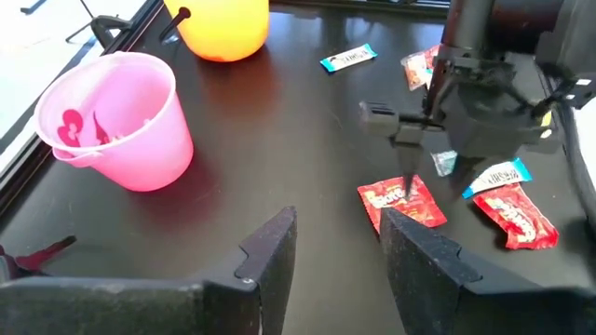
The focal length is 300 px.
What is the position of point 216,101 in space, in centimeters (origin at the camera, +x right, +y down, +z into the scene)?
(-13.3, -10.8, 47.5)

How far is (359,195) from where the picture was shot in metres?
0.38

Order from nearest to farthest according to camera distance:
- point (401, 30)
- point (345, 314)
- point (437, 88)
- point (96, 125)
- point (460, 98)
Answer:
point (460, 98) → point (437, 88) → point (345, 314) → point (96, 125) → point (401, 30)

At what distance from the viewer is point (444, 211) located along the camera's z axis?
36.7 centimetres

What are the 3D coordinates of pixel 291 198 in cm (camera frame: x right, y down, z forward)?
(-1.1, 3.6, 38.1)

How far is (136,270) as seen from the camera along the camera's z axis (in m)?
0.34

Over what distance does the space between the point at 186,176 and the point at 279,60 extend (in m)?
0.26

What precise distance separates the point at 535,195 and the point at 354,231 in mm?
236

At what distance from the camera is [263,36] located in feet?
1.67

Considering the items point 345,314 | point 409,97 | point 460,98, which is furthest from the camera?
point 409,97

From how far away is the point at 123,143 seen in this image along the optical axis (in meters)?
0.29

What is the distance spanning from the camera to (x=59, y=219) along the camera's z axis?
1.225 feet

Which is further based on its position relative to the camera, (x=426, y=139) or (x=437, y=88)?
(x=426, y=139)

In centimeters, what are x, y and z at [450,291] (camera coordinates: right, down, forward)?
(3.1, 2.5, 6.1)

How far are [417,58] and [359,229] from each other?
0.32 m

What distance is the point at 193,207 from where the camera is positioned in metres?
0.38

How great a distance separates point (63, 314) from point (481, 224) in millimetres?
406

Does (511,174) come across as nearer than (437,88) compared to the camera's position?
No

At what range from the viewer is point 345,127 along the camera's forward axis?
44.0 centimetres

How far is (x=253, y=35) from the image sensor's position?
48.5 centimetres

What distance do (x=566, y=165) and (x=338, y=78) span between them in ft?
1.12

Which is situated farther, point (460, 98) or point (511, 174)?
point (511, 174)

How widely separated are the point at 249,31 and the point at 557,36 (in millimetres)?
400
